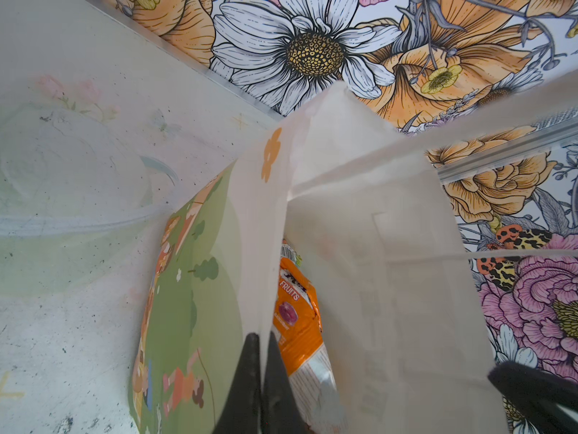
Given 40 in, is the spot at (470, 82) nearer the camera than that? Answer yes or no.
yes
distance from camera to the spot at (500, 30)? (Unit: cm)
42.5 cm
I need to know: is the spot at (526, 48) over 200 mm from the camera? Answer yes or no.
yes
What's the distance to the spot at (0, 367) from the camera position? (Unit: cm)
18.1 cm
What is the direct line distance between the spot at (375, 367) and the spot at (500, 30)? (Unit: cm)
52.3 cm
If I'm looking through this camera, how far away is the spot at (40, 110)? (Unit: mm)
236 mm
